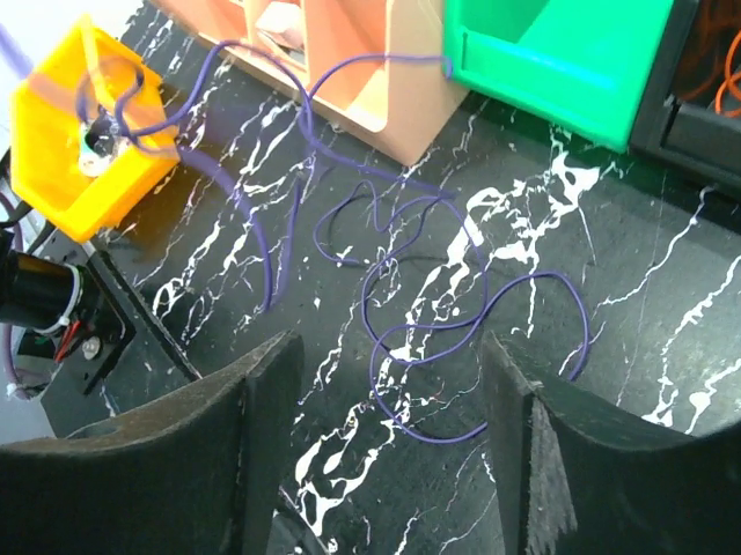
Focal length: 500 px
> how far r the fingers from the green bin @ 538,63
Roughly is fine. Write numbers in words.
One hundred seventy-three millimetres.
> What about the yellow bin @ 85,199, within 800 millimetres of the jaw tips? Answer yes or no.
Yes.
